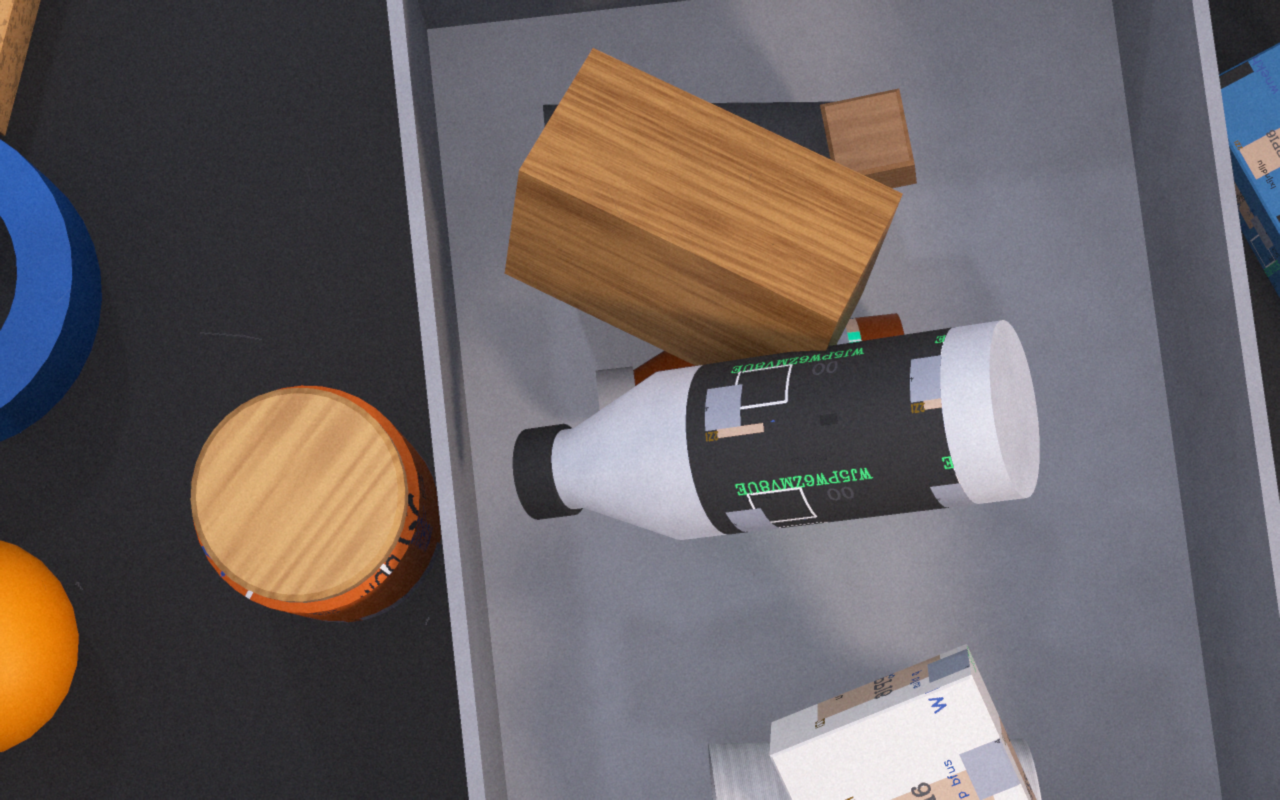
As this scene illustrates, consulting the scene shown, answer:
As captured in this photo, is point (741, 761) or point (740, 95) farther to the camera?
point (740, 95)

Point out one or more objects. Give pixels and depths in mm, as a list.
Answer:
- block [691,222]: 775 mm
- jar [316,505]: 788 mm

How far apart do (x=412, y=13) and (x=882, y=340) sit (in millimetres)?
203

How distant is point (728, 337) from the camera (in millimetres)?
802

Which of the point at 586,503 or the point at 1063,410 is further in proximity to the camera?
the point at 1063,410

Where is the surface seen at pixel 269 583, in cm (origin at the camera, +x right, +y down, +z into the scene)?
(-11.4, 5.7, 78.5)

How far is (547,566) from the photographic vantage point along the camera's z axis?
907mm

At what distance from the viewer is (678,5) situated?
0.931 metres

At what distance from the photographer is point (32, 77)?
93.1cm

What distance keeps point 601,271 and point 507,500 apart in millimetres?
135

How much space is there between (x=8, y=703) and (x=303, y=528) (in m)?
0.135

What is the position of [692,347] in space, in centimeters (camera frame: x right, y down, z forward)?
(1.7, -1.7, 81.8)

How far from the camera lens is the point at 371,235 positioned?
92.4 cm

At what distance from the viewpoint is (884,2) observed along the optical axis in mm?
930

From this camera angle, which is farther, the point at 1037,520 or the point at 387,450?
the point at 1037,520

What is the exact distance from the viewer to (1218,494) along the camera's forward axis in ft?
2.789

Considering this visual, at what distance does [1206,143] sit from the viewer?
32.00 inches

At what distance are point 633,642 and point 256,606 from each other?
0.135 meters
